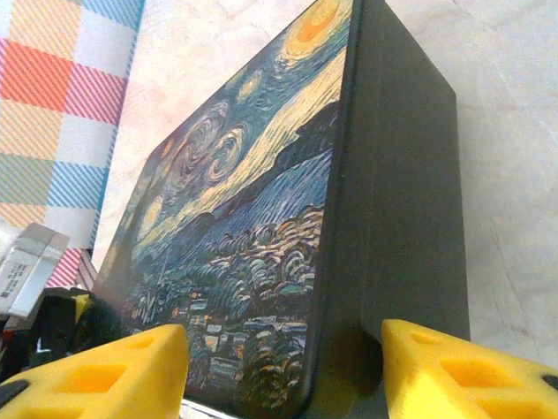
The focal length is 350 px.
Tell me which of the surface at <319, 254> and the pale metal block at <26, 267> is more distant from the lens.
the pale metal block at <26, 267>
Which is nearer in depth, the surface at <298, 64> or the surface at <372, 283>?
the surface at <372, 283>
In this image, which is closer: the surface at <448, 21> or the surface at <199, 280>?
the surface at <199, 280>
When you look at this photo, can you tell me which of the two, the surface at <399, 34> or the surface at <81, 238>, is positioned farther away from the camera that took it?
the surface at <81, 238>
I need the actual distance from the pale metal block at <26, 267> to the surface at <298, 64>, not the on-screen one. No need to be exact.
~17 centimetres
